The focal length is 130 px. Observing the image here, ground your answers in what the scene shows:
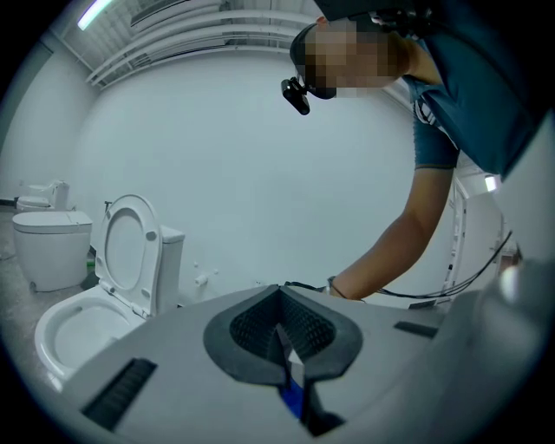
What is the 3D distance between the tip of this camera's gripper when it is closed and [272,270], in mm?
759

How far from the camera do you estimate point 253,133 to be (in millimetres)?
818

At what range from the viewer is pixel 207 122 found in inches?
31.10

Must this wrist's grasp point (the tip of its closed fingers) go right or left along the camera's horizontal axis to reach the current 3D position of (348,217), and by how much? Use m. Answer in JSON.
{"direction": "right", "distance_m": 0.495}

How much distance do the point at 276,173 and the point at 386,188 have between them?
36.47 inches

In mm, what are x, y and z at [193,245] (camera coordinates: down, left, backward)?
(156, 562, -788)

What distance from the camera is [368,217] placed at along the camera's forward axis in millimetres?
883

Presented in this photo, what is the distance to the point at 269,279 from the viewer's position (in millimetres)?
817

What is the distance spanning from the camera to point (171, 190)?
0.776m

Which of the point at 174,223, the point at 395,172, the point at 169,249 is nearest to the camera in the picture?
the point at 169,249

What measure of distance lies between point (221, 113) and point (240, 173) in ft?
1.833

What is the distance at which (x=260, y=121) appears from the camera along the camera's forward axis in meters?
0.820

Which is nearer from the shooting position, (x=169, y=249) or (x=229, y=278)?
(x=169, y=249)

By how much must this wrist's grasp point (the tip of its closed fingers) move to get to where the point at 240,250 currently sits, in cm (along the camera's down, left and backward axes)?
(12.2, 24.3, -70.0)

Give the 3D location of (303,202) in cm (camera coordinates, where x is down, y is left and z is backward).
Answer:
(-13.3, -17.3, -84.3)

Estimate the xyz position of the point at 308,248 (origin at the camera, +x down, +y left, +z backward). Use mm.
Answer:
(170, -203, -843)

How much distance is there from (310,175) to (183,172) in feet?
2.926

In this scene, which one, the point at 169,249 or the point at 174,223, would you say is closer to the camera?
the point at 169,249

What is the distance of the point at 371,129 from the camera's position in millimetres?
892

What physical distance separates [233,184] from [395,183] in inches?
52.56

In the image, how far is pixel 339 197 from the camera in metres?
0.863

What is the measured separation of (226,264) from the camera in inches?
31.60

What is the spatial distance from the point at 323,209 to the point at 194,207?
34.23 inches

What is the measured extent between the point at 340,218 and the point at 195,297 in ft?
3.899

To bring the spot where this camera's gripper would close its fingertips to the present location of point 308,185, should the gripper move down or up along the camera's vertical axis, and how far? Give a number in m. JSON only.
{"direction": "up", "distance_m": 0.305}

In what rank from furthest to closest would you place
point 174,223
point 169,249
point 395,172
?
point 395,172
point 174,223
point 169,249

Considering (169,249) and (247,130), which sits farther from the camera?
(247,130)
